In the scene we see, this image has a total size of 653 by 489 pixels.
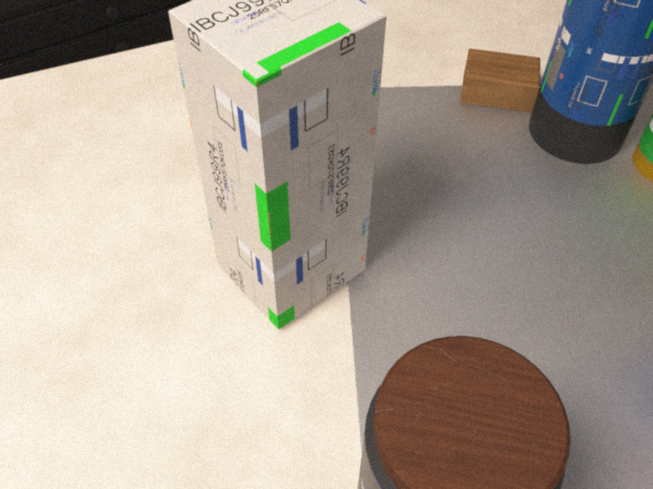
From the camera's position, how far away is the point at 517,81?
55.8cm

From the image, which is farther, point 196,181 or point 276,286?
point 196,181

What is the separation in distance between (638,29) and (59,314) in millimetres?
422

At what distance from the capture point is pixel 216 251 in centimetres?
45.8

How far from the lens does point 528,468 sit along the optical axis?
0.254m

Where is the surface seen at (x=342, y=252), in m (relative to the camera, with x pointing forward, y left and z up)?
(0.434, -0.010, -0.005)

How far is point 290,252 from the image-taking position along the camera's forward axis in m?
0.391

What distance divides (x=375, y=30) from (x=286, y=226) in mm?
114

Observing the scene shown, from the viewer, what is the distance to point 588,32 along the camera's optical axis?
0.461 meters

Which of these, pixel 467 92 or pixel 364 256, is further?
pixel 467 92

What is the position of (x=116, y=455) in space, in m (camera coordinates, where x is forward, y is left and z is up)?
(0.392, 0.120, -0.121)

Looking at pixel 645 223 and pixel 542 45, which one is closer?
pixel 645 223

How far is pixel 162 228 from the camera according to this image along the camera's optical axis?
49.9 centimetres

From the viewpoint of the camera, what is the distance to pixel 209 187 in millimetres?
403

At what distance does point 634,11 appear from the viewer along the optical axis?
1.426 feet

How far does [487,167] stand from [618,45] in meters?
0.128

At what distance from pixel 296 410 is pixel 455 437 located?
16.6cm
